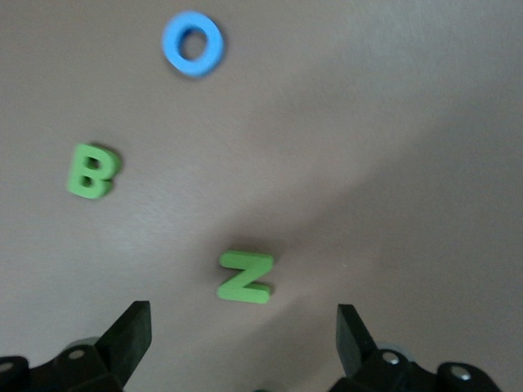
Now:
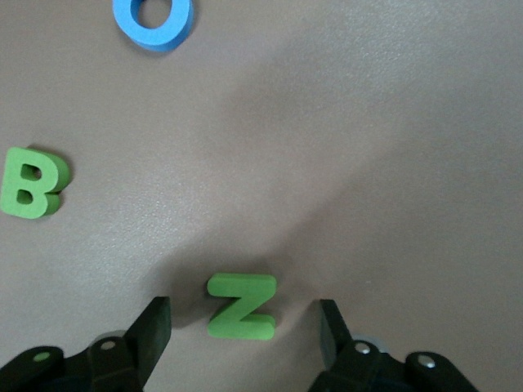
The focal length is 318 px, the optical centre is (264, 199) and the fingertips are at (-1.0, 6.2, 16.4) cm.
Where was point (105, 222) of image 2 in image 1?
[144, 205]
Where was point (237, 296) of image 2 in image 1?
[242, 268]
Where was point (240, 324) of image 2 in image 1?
[243, 290]
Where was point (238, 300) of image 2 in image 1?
[243, 271]
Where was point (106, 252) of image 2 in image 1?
[144, 228]
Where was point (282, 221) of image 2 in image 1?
[284, 213]
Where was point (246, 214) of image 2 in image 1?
[254, 206]
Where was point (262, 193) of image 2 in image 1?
[269, 190]
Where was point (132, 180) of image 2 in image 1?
[167, 174]
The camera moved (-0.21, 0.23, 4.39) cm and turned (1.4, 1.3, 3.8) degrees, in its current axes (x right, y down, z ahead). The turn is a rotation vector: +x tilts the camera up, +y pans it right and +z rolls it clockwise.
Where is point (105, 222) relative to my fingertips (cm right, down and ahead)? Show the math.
In image 1: (144, 205)
Lens distortion: small
With the camera's turn undone = (144, 205) rotated by (-1.4, -1.3, -3.8) degrees = (136, 221)
Parallax in x = 136 − 105 = 31 px
Pixels from centre = 136 − 264 = -128 px
Depth = (focal length × move right − pixels from centre × move ahead) ÷ parallax = (318 × (-0.21) − (-128) × 4.39) ÷ 31 = (-66.78 − (-561.92)) ÷ 31 = 495.14 ÷ 31 = 16.0 cm
Right of the camera = (x − centre x) × depth ÷ focal length = (105 − 264) × 16.0 ÷ 318 = -8.0 cm
Down from the camera = (y − centre y) × depth ÷ focal length = (222 − 199) × 16.0 ÷ 318 = 1.2 cm
Offset = (right, down, depth) − fingertips = (-8.0, 1.2, 16.0) − (-1.0, 6.2, 16.4) = (-7.0, -5.0, -0.4) cm
Between the fingers? no
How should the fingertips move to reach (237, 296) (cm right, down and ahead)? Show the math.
In image 1: (242, 268)
Lens distortion: small
With the camera's turn undone = (242, 268) rotated by (-1.4, -1.3, -3.8) degrees = (240, 278)
Parallax in y = 278 − 296 = -18 px
Pixels from centre = 278 − 199 = 79 px
Depth = (focal length × move down − pixels from centre × move ahead) ÷ parallax = (318 × 0.23 − 79 × 4.39) ÷ (-18) = (73.14 − 346.81) ÷ (-18) = -273.67 ÷ (-18) = 15.2 cm
Right of the camera = (x − centre x) × depth ÷ focal length = (237 − 264) × 15.2 ÷ 318 = -1.3 cm
Down from the camera = (y − centre y) × depth ÷ focal length = (296 − 199) × 15.2 ÷ 318 = 4.6 cm
Offset = (right, down, depth) − fingertips = (-1.3, 4.6, 15.2) − (-1.0, 6.2, 16.4) = (-0.3, -1.6, -1.2) cm
Between the fingers? maybe
